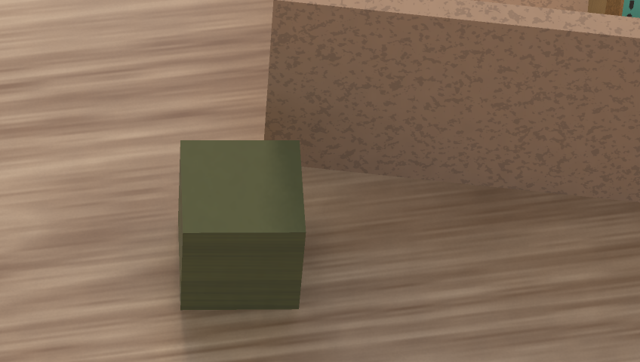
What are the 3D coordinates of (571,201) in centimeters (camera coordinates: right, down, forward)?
(8.2, 0.7, 79.4)

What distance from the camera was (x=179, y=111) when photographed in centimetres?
80.9

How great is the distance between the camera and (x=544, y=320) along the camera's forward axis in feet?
2.498

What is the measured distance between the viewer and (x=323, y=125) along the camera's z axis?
30.75 inches

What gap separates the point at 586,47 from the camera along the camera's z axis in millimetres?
744

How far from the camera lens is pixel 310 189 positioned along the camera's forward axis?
2.594ft

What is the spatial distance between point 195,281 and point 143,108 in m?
0.087

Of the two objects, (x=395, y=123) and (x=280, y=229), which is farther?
(x=395, y=123)

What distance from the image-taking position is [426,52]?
75.2 centimetres

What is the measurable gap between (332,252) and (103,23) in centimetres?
12.5

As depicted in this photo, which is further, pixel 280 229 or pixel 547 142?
pixel 547 142

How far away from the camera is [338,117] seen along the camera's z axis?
777 millimetres

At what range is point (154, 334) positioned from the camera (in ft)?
2.455

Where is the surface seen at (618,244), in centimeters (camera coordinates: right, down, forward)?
(9.6, 2.1, 78.3)

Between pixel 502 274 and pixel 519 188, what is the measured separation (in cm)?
3.7

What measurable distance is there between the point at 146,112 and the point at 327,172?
0.064 meters
